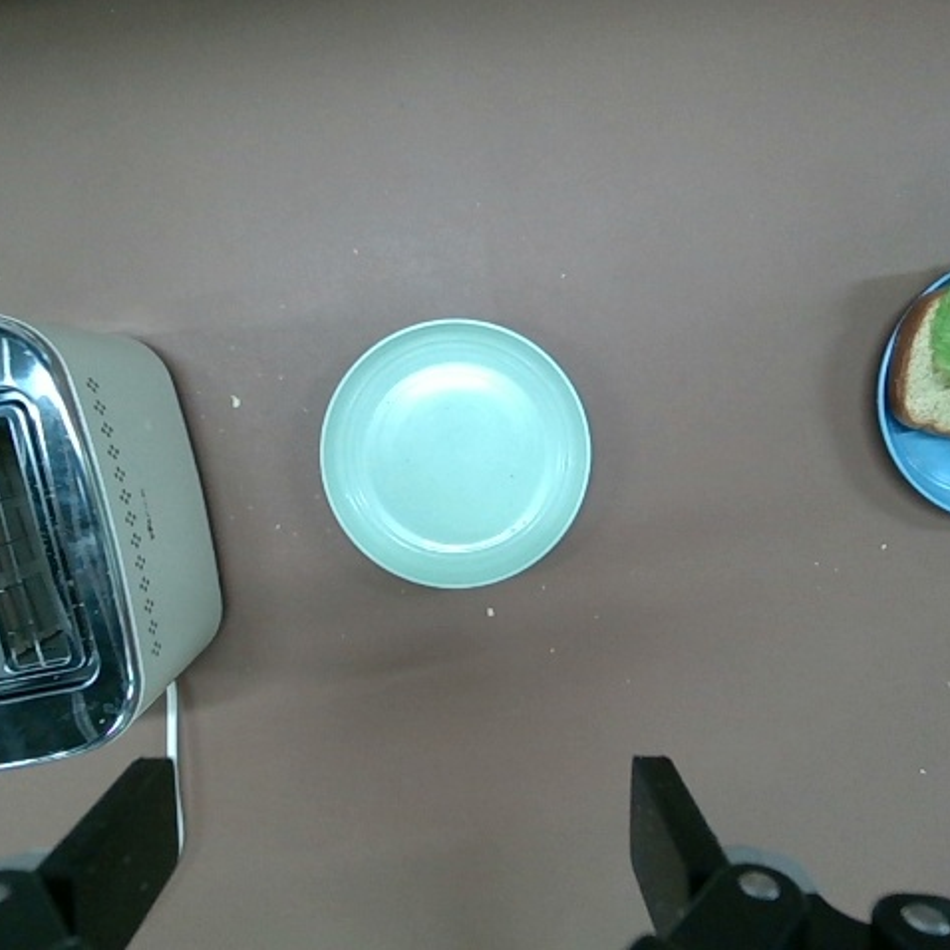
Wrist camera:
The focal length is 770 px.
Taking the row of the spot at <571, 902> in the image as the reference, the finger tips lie above it.
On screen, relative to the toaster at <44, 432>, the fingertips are lower.
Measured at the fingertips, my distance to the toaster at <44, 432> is 33.0 centimetres.
